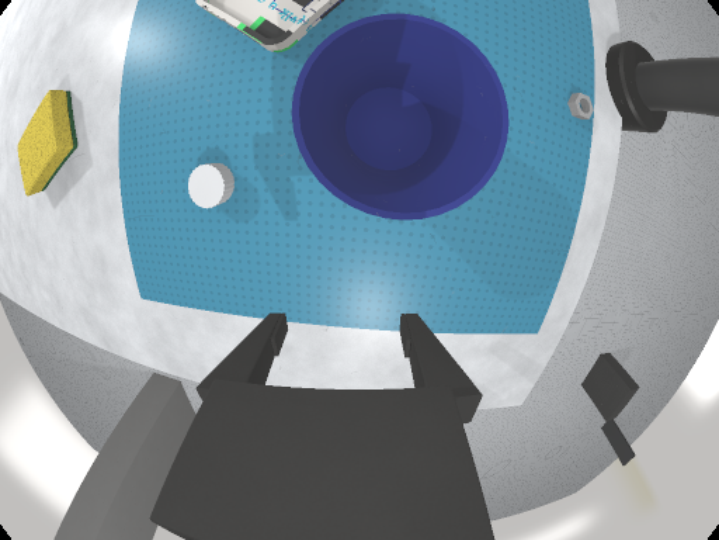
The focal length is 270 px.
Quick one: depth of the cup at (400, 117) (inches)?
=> Close to 6.1 inches.
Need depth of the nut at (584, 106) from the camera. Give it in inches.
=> Somewhere near 5.4 inches.
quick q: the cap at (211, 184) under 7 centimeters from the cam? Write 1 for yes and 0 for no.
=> 0
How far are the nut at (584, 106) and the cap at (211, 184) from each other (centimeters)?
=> Around 29.0 centimeters.
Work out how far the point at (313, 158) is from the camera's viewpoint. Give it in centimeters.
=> Around 10.1 centimeters.
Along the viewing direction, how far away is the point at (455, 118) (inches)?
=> It's roughly 5.0 inches from the lens.
